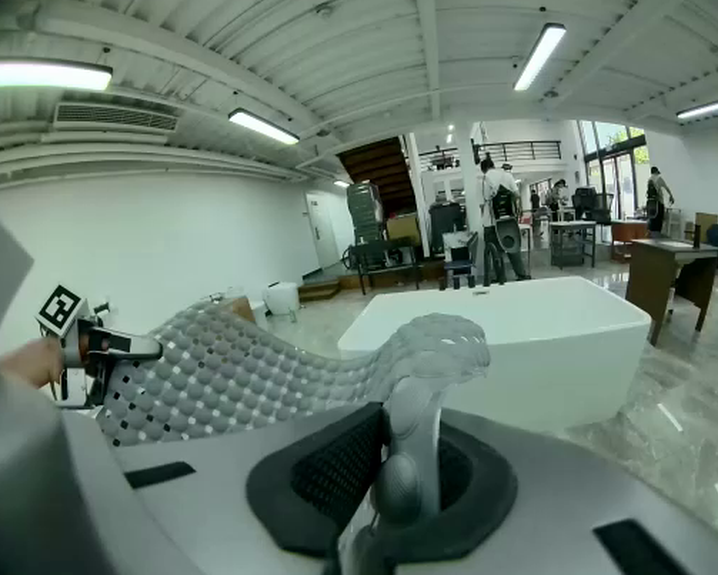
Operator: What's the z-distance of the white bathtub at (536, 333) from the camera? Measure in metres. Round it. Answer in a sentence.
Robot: The camera is 0.6 m from the white bathtub at (536, 333).
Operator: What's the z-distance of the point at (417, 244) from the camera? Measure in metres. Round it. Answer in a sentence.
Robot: The camera is 3.4 m from the point at (417, 244).
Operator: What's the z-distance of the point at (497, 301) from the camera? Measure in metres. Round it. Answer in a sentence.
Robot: The camera is 1.0 m from the point at (497, 301).
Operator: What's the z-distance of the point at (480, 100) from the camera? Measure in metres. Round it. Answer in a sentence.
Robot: The camera is 2.3 m from the point at (480, 100).
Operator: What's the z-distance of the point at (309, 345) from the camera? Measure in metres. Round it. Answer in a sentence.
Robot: The camera is 2.2 m from the point at (309, 345).
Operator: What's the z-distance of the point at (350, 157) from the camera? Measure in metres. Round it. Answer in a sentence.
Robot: The camera is 3.8 m from the point at (350, 157).
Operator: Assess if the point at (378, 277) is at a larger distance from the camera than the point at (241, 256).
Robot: yes
